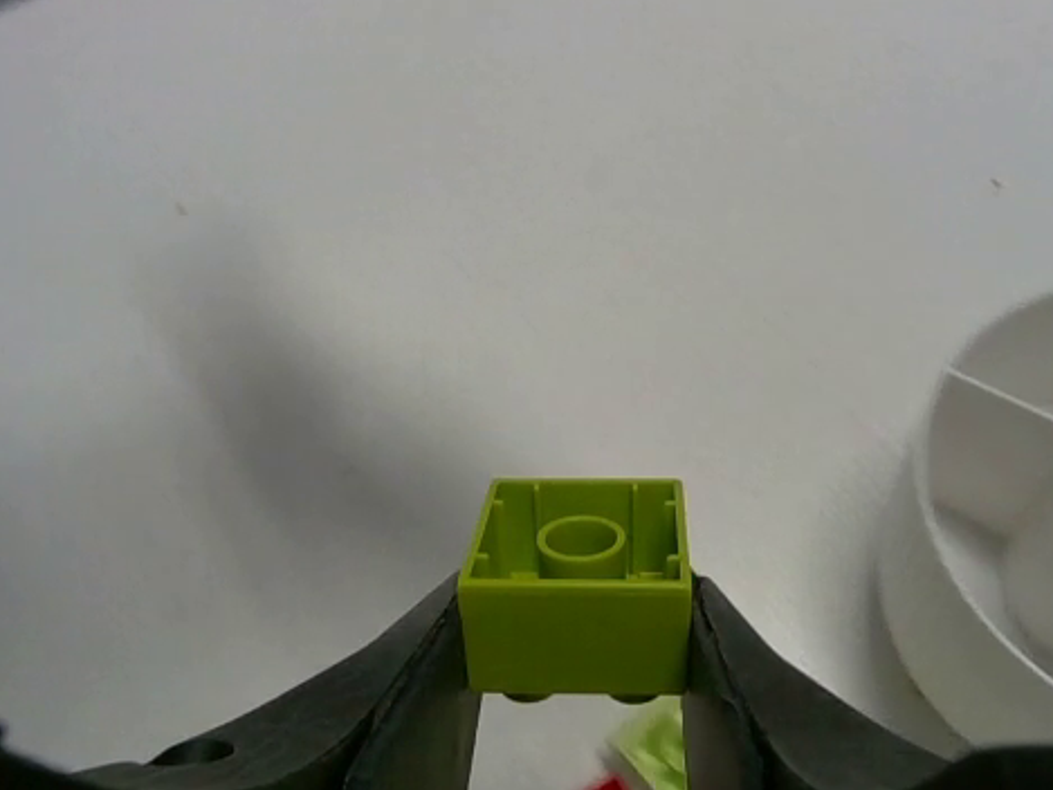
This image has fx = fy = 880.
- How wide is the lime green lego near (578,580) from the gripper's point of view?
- approx. 1.3 inches
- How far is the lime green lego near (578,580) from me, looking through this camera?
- approx. 4.8 inches
